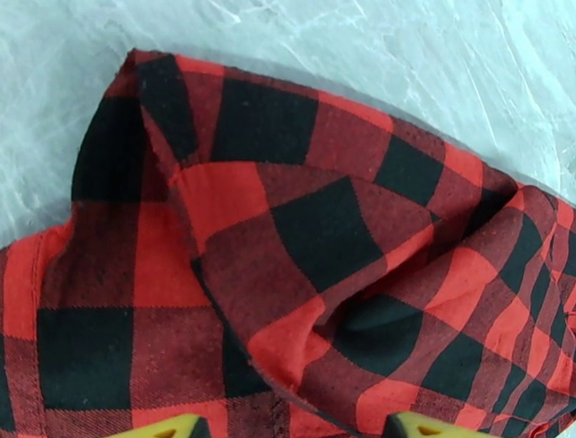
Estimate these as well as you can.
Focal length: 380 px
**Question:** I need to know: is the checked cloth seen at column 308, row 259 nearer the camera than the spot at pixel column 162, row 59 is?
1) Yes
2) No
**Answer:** 2) No

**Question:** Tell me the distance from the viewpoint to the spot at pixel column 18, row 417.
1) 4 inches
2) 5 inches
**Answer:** 1) 4 inches

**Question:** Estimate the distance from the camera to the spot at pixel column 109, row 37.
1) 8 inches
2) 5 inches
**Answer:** 2) 5 inches

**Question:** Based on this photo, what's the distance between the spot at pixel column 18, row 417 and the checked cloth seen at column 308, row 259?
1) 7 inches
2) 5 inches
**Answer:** 2) 5 inches

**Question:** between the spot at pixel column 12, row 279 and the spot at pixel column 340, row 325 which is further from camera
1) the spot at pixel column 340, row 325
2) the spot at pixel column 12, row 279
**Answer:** 1) the spot at pixel column 340, row 325

